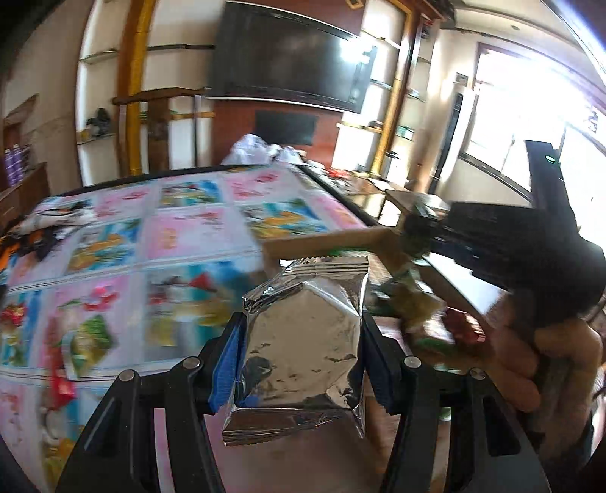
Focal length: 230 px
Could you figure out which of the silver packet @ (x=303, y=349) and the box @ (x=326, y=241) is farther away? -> The box
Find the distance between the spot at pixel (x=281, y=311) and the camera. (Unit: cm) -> 10 centimeters
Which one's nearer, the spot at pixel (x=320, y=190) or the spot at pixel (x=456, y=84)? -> The spot at pixel (x=320, y=190)
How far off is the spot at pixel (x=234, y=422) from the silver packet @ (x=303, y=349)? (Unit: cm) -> 4 centimeters
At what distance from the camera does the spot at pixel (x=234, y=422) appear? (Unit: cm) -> 7 centimeters
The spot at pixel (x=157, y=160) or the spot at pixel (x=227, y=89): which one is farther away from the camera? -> The spot at pixel (x=227, y=89)
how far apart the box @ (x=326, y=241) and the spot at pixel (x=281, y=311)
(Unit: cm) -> 20 centimeters
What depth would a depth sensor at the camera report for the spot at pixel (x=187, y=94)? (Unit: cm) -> 76 centimeters
